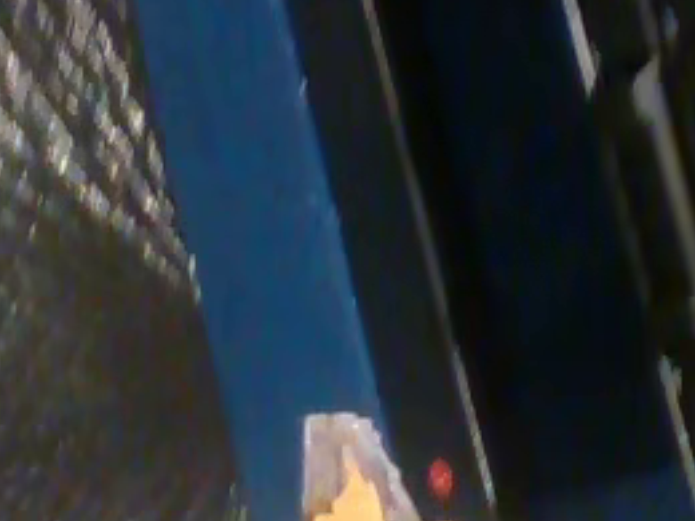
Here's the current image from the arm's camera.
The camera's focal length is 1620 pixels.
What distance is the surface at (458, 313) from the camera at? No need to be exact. Estimated at 0.52 m.
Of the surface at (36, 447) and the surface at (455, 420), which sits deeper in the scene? The more distant is the surface at (455, 420).
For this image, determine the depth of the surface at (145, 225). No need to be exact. Its depth is about 0.45 m.
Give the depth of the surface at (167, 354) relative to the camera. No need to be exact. I'd say 0.45 m.
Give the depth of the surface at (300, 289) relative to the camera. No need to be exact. Close to 0.50 m.
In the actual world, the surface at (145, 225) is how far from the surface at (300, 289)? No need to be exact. It comes to 0.07 m.
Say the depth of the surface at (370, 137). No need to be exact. Looks like 0.51 m.
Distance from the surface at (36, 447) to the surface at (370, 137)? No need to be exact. Best guess: 0.15 m.
